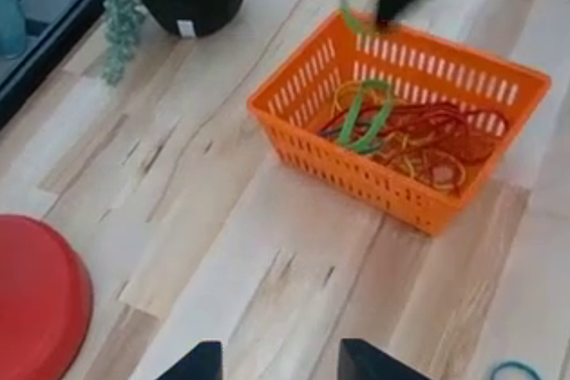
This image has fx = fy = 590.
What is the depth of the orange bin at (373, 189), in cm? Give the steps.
Actual size ≈ 11.6 cm
Edges: (347, 192), (429, 35)
Size in the image = √((429 - 347)² + (192 - 35)²) = 177 px
Distance from the camera = focal length · actual size / size in the image = 590 · 11.6 / 177 = 38.7 cm
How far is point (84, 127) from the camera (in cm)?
47.9
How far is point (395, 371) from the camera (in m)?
0.09
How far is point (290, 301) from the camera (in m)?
0.36
